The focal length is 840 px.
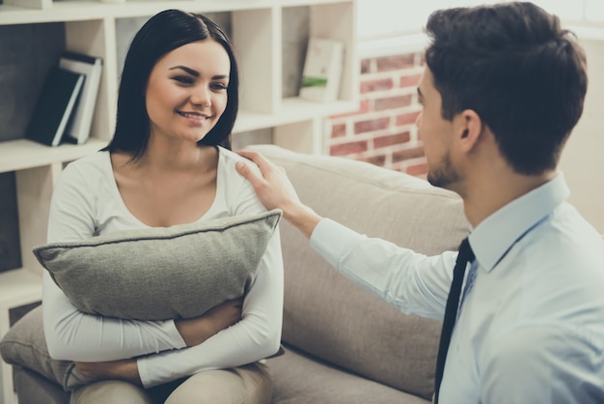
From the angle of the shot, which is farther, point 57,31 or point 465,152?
point 57,31

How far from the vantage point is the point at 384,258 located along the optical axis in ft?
5.87

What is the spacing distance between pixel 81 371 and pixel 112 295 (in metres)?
0.23

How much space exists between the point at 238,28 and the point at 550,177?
2034 millimetres

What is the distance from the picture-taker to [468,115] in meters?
1.34

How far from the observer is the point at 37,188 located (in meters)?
2.72

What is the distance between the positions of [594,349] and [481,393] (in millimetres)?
177

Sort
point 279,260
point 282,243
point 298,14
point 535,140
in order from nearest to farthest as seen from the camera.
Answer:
point 535,140 → point 279,260 → point 282,243 → point 298,14

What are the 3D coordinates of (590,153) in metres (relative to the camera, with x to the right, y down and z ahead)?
(1.27, -0.21, 3.72)

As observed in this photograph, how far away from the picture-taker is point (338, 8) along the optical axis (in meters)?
3.32

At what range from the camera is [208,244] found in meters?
1.74

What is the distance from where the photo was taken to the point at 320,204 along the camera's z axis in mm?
2227

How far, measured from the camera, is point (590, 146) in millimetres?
3713

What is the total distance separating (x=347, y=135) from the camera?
12.3 ft

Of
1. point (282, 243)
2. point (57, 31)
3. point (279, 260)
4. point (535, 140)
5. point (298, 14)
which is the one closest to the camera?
point (535, 140)

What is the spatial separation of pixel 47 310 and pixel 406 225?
852 millimetres

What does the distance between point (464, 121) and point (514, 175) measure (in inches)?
4.6

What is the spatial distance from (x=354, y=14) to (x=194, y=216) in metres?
1.63

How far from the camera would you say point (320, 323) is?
2102mm

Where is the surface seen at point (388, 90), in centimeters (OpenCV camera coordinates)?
(39, -50, 382)

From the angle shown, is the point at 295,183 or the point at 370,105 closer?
the point at 295,183

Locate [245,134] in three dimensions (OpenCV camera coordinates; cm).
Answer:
(-23, -27, 340)

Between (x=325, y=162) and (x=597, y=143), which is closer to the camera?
(x=325, y=162)
